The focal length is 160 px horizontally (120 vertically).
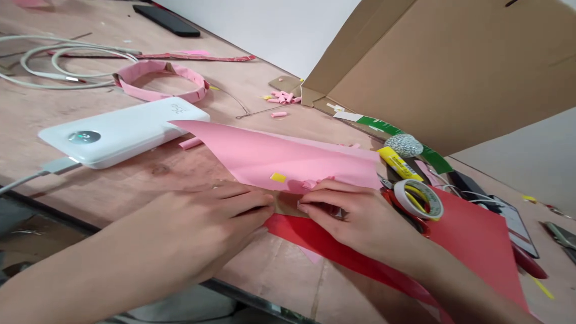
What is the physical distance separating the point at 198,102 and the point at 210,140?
12.1 cm

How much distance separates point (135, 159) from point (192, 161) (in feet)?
0.199

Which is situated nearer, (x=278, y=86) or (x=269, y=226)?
(x=269, y=226)

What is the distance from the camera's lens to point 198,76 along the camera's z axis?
0.878ft

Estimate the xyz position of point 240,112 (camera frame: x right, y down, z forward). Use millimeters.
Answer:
(-89, -122, 286)

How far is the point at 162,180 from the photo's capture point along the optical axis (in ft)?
0.581

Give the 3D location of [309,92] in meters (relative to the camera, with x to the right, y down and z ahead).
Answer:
(0.054, -0.238, 0.401)

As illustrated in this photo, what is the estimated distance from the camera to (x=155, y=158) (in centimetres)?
18.8

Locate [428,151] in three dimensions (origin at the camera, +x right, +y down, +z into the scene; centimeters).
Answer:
(38.8, -4.1, 46.0)

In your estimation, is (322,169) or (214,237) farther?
(322,169)

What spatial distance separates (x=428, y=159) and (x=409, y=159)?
0.223 feet

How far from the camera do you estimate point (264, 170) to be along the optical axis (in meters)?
0.240

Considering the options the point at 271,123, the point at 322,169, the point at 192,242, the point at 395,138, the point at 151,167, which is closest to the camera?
the point at 192,242

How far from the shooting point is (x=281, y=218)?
0.684 feet

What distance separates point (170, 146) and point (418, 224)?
430 mm

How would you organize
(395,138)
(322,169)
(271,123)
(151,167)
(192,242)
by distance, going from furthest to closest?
(395,138), (271,123), (322,169), (151,167), (192,242)

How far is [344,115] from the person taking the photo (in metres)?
0.393

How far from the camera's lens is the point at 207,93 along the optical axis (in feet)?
0.932

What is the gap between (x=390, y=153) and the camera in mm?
375

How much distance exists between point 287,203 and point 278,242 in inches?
2.28

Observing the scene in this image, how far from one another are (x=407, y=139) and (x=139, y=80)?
548 millimetres

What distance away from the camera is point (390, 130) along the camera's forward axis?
0.456 metres

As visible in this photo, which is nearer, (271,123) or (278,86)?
(271,123)
